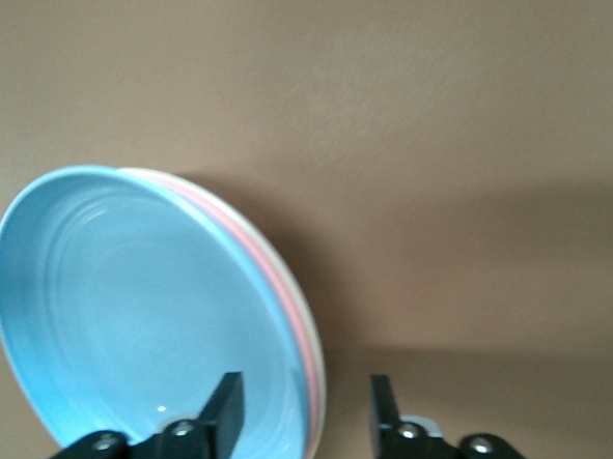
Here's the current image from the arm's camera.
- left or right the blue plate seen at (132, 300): left
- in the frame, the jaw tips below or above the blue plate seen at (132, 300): below
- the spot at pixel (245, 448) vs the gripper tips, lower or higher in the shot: lower
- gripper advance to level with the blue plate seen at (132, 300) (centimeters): 5.7
